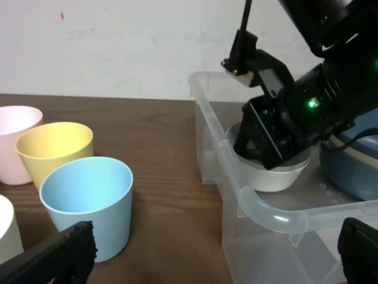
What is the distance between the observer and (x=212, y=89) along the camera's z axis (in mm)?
376

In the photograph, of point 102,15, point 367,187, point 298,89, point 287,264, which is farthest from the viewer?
point 102,15

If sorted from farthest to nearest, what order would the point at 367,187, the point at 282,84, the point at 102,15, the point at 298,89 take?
the point at 102,15, the point at 367,187, the point at 282,84, the point at 298,89

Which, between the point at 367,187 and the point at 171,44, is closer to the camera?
the point at 367,187

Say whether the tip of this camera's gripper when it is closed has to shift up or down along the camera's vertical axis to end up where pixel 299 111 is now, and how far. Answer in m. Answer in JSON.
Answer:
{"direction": "up", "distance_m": 0.060}

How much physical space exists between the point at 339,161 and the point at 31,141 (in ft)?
1.280

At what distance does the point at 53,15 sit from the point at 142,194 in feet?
1.351

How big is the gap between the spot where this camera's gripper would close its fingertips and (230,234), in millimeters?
168

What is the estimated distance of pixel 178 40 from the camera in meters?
0.540

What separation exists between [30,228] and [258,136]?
0.887 ft

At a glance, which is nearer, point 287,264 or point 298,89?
point 287,264

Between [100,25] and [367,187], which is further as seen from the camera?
[100,25]

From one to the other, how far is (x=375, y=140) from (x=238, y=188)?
0.364 m

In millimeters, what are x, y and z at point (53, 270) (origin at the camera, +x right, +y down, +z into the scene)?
(-34, 33, 68)

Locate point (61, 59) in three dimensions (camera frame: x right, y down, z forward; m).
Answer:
(-0.267, -0.173, 0.561)

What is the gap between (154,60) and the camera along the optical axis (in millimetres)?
562

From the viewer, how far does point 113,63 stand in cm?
56.5

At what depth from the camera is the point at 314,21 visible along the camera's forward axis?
0.176m

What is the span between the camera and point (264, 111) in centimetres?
23.4

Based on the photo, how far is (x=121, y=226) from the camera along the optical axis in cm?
25.0

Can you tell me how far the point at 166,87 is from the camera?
59.5cm

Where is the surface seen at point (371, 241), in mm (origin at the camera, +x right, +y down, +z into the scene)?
(58, 31, 75)

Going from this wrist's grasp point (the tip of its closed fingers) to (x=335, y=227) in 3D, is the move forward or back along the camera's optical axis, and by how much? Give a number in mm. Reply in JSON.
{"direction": "forward", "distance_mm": 62}

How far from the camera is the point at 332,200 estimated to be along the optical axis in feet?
1.133

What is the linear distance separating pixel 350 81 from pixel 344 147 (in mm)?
171

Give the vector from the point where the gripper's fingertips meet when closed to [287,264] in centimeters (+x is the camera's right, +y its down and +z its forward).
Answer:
(6.9, 6.1, 9.7)

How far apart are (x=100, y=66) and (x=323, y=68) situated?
48.7 cm
